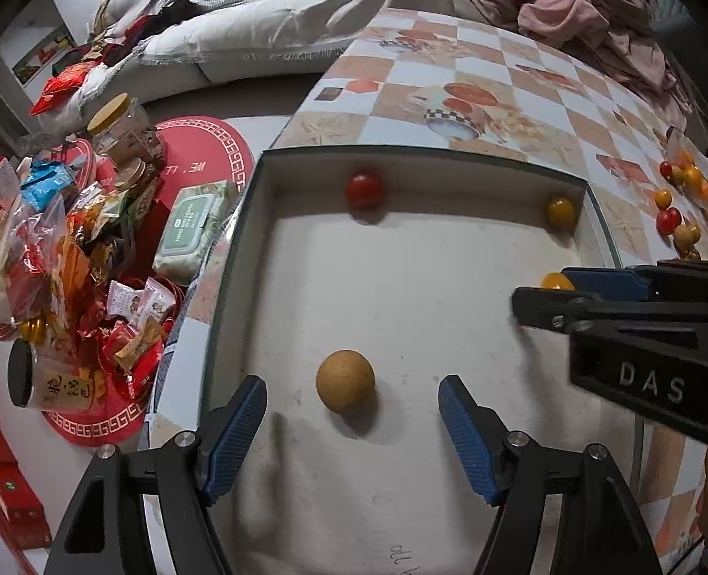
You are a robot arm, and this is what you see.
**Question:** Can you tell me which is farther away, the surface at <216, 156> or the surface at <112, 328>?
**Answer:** The surface at <216, 156>

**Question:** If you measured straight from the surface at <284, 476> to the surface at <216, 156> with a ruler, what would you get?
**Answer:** 550 millimeters

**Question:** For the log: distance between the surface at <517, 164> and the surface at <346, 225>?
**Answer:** 110 millimeters

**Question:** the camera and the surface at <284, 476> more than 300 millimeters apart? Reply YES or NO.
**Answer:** NO

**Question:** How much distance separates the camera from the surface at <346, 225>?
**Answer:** 168 millimeters

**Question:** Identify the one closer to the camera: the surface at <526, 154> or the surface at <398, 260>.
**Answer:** The surface at <398, 260>

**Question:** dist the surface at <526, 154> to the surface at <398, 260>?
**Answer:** 151 millimeters

